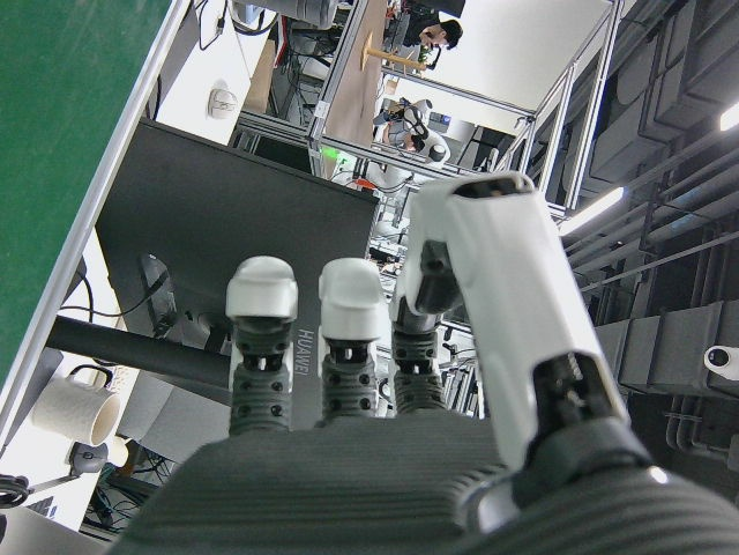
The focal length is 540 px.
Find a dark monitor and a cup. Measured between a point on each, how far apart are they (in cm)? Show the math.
Dark monitor: pixel (193, 207), depth ≈ 54.9 cm
Cup: pixel (73, 409), depth ≈ 78.5 cm
Offset across the image ≈ 36.8 cm
Depth offset = 78.5 - 54.9 = 23.6 cm
Straight-line distance = √(offset across the image² + depth offset²) = √(36.8² + 23.6²) = 43.7 cm
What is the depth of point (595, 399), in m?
0.086
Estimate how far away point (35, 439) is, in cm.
82.0
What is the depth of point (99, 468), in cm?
101.1
